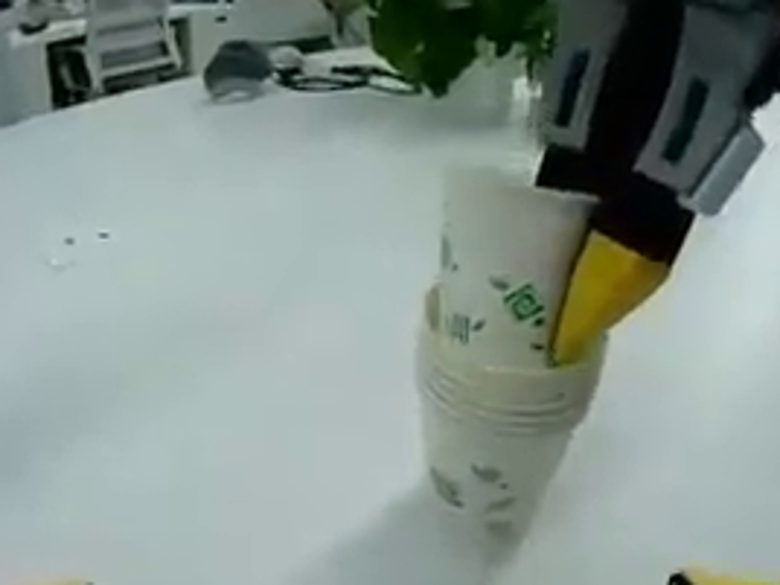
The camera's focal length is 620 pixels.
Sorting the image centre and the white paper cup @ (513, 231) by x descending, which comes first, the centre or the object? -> the object
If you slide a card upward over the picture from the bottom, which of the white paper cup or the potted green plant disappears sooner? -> the white paper cup
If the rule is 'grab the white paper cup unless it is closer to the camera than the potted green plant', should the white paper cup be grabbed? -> no
